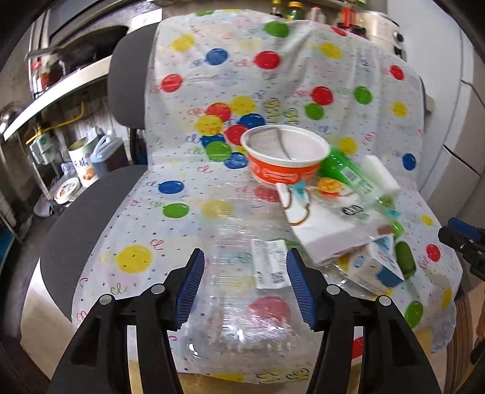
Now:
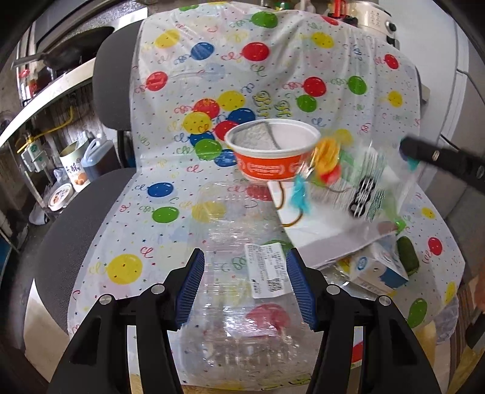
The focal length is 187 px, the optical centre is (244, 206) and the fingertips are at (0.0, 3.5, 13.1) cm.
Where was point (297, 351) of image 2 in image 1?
[297, 341]
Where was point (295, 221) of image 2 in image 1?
[301, 220]
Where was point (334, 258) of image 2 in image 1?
[334, 255]
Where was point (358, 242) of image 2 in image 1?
[357, 241]
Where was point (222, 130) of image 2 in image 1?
[232, 134]
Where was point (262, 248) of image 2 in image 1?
[268, 243]
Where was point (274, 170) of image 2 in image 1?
[287, 177]
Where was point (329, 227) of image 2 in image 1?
[333, 227]
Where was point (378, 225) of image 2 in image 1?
[378, 228]
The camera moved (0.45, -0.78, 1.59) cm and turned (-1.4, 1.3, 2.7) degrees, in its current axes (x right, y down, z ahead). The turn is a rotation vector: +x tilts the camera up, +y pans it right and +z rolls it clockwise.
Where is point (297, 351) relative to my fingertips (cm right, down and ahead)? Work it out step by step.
Match in image 1: (297, 341)
Lens distortion: too large to triangulate
Depth by eye ≈ 13.4 cm
Right of the camera ≈ 5.1 cm
Down from the camera ≈ 13.9 cm
Offset = (right, down, depth) - fingertips = (5.1, 13.9, 13.4) - (0.0, 3.5, 13.1) = (5.1, 10.4, 0.3) cm
Would closing now pinch that exact spot? no
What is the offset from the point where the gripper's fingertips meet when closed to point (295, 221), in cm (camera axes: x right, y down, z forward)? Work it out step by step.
Match in image 1: (301, 220)
Lens distortion: small
Without the rotation = (301, 220) rotated by (1.4, -1.3, -2.7) degrees = (297, 213)
Shift in y = 213 - 221 = -8 px, too small to triangulate
Depth by eye ≈ 20.1 cm
Right of the camera = (x - centre x) · depth / focal length = (295 - 244) · 20.1 / 187 = 5.5 cm
Down from the camera = (y - centre y) · depth / focal length = (221 - 206) · 20.1 / 187 = 1.6 cm
Offset = (right, down, depth) - fingertips = (5.5, 1.6, 20.1) - (0.0, 3.5, 13.1) = (5.5, -1.9, 7.0) cm
Would closing now pinch that exact spot? no
